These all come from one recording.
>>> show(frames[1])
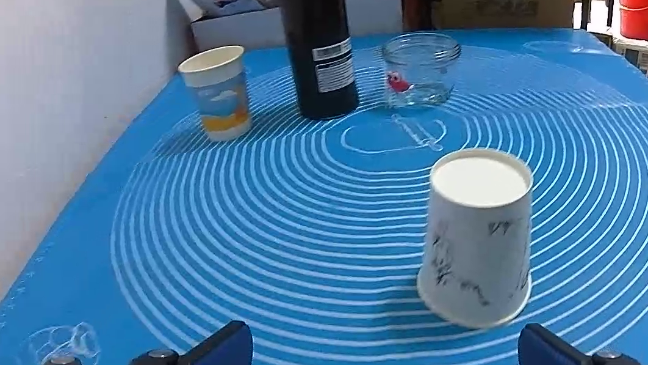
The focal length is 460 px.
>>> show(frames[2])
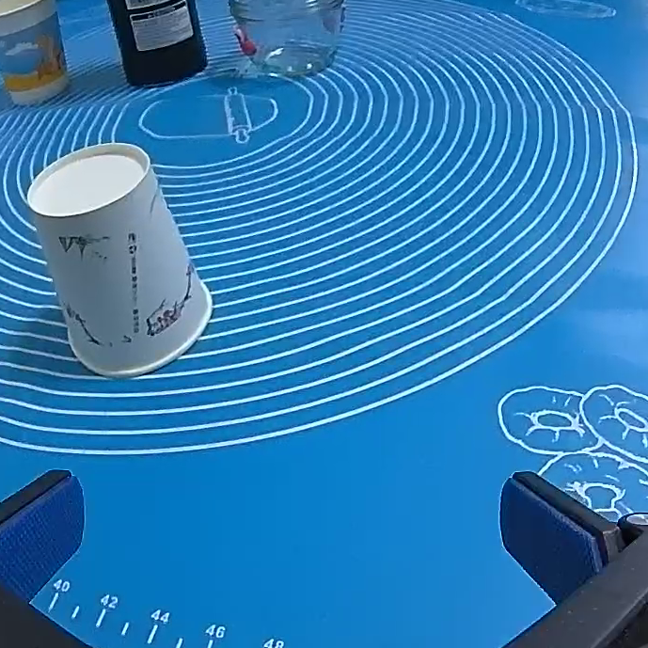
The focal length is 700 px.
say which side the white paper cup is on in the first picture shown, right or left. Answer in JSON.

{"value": "right"}

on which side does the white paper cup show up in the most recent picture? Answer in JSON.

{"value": "left"}

